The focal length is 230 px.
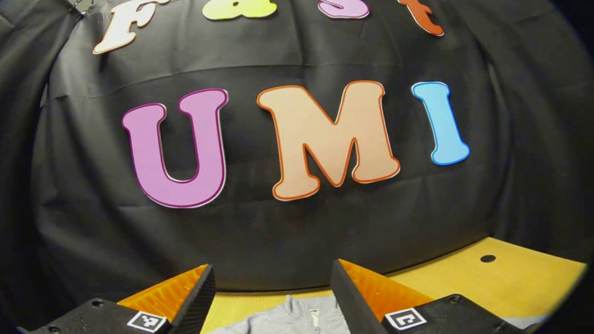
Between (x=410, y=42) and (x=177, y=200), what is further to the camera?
(x=410, y=42)

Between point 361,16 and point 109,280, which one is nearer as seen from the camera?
point 109,280

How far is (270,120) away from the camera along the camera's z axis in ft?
1.778

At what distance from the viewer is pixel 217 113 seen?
1.668 ft

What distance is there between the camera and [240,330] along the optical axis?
0.368 metres

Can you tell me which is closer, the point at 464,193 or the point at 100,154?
the point at 100,154

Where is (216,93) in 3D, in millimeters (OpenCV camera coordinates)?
(-192, -202, 505)

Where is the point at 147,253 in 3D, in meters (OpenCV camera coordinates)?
(-0.415, 0.283, 0.507)

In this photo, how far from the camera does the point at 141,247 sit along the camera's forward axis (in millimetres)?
501

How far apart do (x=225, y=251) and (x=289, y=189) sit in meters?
0.249

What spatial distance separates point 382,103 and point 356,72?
0.119m

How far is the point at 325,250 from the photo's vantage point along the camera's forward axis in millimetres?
572

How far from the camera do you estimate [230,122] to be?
20.62 inches

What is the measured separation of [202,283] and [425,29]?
1.030 m

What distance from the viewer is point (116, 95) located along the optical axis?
18.65 inches

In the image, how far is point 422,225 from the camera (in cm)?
56.9

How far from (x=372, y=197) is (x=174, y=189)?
1.649 ft

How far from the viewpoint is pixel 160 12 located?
500mm

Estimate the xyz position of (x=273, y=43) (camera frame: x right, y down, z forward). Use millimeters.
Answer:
(-57, -386, 546)

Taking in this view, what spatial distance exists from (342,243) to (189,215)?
0.407 meters

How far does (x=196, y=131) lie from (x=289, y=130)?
0.738ft
